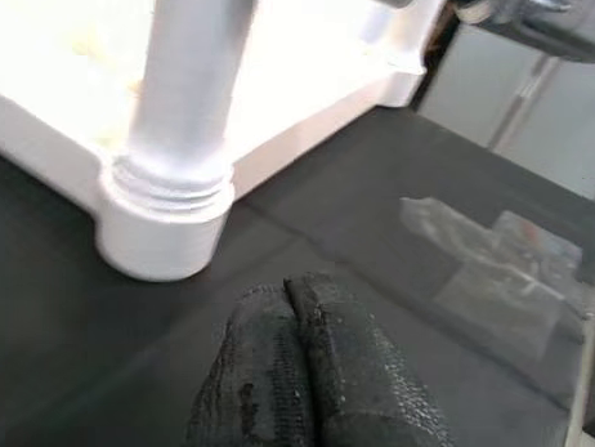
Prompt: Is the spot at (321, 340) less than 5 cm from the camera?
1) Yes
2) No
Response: 2) No

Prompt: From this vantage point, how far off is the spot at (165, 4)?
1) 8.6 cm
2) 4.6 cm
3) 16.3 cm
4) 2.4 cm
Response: 3) 16.3 cm

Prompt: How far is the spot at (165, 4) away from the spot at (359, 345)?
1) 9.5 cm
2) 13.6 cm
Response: 2) 13.6 cm

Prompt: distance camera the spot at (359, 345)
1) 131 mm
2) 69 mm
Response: 2) 69 mm

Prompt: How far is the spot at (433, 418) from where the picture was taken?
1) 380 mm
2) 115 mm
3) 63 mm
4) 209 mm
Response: 3) 63 mm

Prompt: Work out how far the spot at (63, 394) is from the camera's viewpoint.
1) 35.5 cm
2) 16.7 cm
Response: 2) 16.7 cm

